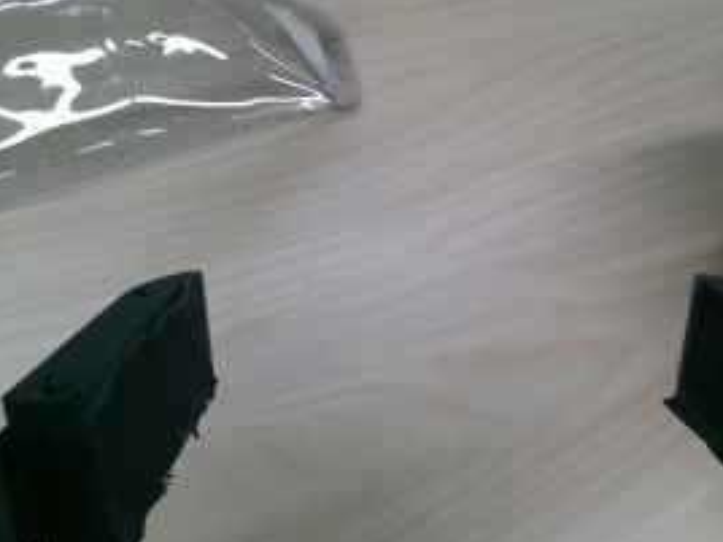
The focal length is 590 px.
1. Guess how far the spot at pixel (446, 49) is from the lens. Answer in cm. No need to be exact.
Around 26 cm
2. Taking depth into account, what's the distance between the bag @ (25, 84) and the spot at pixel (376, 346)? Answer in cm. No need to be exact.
Around 16 cm
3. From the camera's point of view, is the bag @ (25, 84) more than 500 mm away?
No
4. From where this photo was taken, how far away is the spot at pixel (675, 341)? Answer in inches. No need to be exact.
Around 8 in
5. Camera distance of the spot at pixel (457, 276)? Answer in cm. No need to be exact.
Around 20 cm
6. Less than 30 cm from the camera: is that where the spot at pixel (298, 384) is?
Yes
